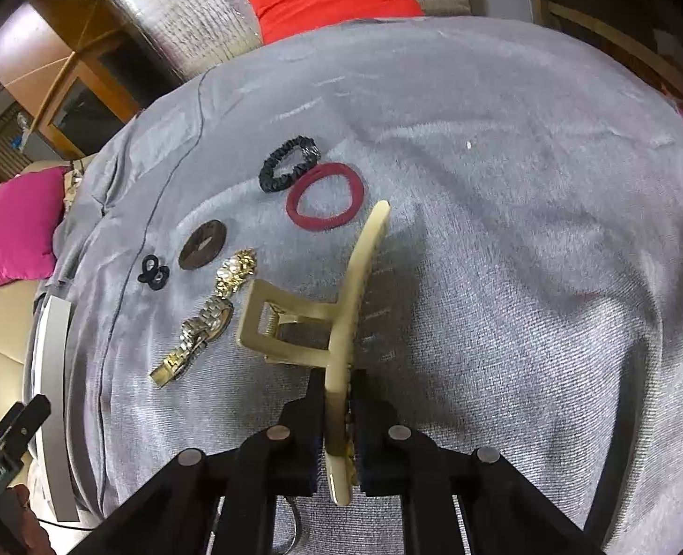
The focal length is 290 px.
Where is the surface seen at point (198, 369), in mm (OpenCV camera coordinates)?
(-90, 57, 159)

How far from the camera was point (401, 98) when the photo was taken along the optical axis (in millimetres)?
219

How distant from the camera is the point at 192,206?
0.267 meters

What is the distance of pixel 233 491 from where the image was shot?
49 millimetres

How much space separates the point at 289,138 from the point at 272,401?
0.743 ft

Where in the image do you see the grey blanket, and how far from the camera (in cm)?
(516, 206), 13.2 cm

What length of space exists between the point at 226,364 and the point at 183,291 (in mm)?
86

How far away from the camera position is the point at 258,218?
20.2cm

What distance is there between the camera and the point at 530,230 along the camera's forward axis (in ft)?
0.399

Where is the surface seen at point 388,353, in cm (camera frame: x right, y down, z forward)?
(2.1, 3.3, 12.2)

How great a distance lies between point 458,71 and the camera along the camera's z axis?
0.721ft

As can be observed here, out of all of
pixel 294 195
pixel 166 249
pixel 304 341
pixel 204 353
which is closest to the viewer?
pixel 304 341

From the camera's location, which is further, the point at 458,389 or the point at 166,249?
the point at 166,249

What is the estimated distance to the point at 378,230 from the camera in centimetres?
12.5

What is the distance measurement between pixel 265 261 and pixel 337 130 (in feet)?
0.422

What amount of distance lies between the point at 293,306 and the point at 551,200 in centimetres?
14.9

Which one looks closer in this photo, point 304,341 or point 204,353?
point 304,341

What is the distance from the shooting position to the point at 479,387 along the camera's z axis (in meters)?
0.099
